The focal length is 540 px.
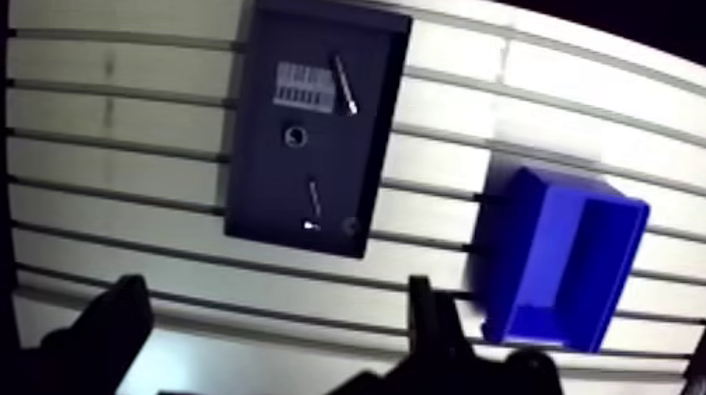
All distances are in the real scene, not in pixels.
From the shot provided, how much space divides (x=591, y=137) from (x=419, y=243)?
7.45 inches

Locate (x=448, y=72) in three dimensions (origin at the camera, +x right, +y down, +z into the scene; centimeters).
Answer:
(8.1, -10.7, 44.2)

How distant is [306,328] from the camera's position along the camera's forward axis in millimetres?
523

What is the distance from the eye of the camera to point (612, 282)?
1.418 ft

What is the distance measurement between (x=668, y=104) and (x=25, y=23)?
61.9cm

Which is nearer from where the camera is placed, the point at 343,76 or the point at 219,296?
the point at 343,76

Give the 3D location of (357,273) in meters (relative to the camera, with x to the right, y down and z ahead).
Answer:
(0.005, 0.071, 0.501)

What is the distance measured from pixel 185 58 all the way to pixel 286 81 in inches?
3.67

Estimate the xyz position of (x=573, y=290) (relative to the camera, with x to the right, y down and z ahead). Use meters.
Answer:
(0.217, 0.090, 0.493)

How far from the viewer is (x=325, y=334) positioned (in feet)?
1.720

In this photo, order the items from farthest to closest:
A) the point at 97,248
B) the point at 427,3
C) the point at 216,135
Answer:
the point at 97,248 → the point at 216,135 → the point at 427,3

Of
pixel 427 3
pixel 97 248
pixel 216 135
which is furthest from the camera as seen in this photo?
pixel 97 248

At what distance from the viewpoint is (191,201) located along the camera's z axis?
18.91 inches

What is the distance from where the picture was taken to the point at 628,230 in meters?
0.419

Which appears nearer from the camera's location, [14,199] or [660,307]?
[14,199]

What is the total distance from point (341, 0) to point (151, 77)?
178 millimetres

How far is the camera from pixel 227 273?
0.503 meters

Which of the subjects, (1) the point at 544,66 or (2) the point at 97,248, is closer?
(1) the point at 544,66

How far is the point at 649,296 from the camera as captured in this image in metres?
0.509

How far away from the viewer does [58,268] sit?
504mm

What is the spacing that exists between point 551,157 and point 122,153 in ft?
1.300

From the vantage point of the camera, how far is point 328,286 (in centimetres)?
50.6

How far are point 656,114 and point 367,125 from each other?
0.275 m
